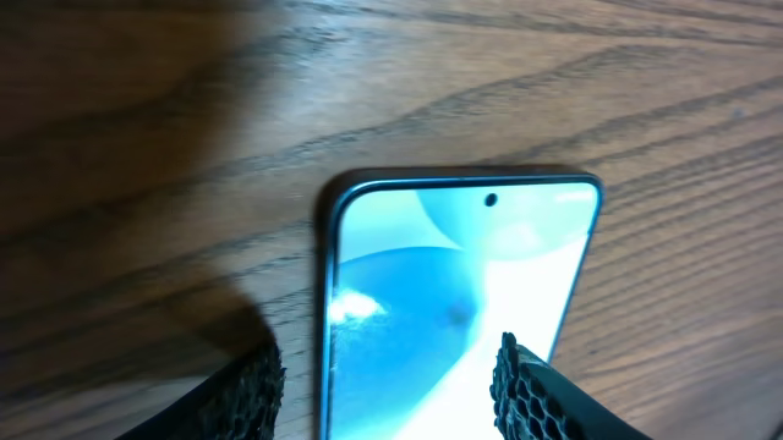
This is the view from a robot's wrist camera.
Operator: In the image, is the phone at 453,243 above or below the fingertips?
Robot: above
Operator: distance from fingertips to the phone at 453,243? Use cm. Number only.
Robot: 3.2
